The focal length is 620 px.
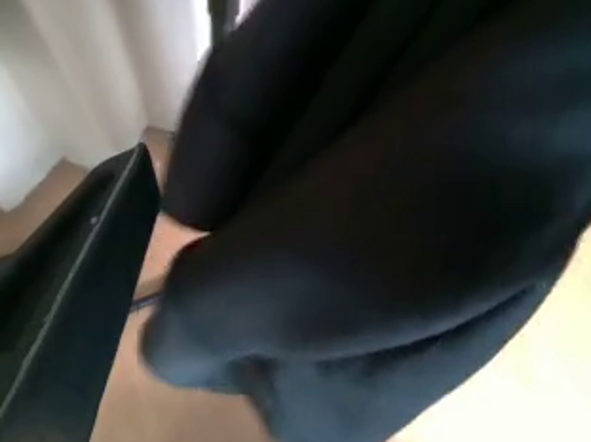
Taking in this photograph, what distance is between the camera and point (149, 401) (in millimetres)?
1112

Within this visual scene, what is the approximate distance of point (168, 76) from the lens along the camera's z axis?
0.989 metres

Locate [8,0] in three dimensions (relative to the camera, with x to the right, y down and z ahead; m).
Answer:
(-0.304, -0.235, 0.669)

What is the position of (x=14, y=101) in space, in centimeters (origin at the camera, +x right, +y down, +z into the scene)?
(-41.5, -17.9, 94.2)

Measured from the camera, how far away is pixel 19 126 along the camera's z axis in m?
1.002

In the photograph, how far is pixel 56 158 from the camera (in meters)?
1.180

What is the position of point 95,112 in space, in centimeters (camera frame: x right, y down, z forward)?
(-29.9, -16.5, 95.3)

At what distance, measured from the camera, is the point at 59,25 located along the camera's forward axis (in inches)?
29.43

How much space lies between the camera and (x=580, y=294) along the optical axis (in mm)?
1286

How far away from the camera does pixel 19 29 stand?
28.60 inches

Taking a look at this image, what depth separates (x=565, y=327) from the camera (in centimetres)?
125.5

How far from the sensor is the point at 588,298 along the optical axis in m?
1.285
